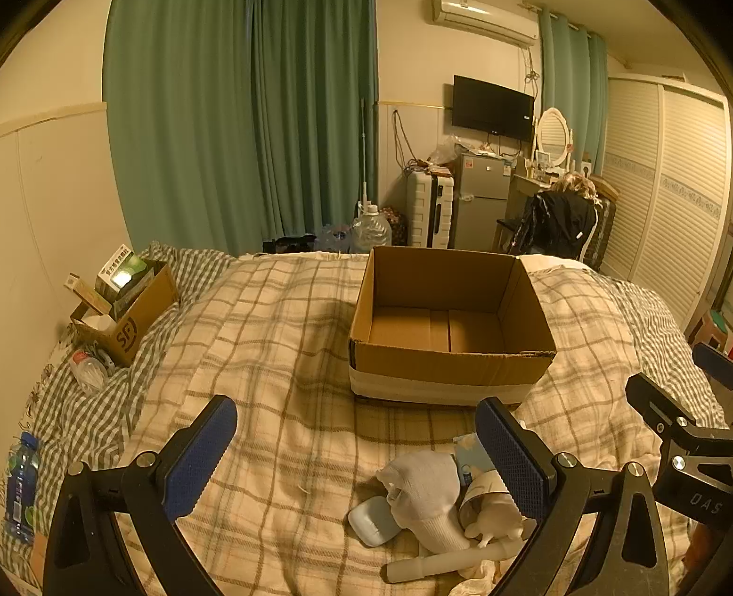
Looking at this photo, what's the depth of the fridge at (480, 201)?
A) 308.3 cm B) 187.8 cm
Answer: B
From the camera's point of view, is the light blue case at (374, 521) or the small SF carton at (126, 318) farther away?
A) the small SF carton B) the light blue case
Answer: A
Quick sanity check: the surface at (346, 374) more than 80 cm out from the camera?
A) Yes B) No
Answer: B
How far does the surface at (476, 218) sit from the fridge at (480, 201)?
A) 27.7 cm B) 13.0 cm C) 6.1 cm D) 2.8 cm
Answer: B
